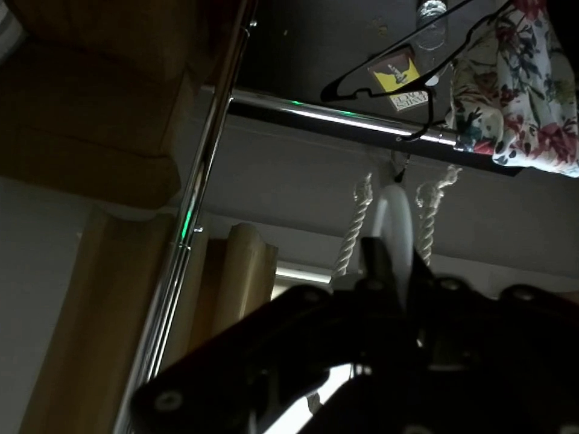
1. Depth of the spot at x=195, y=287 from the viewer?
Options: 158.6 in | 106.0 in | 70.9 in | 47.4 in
47.4 in
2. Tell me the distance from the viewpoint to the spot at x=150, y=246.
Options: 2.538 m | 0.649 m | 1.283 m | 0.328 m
1.283 m
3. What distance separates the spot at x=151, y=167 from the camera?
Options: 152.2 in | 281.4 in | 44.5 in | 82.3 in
44.5 in
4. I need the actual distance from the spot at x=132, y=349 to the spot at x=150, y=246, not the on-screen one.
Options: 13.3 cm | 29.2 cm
29.2 cm
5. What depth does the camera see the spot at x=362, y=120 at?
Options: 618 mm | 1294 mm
618 mm
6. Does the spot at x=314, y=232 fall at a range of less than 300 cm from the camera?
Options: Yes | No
Yes
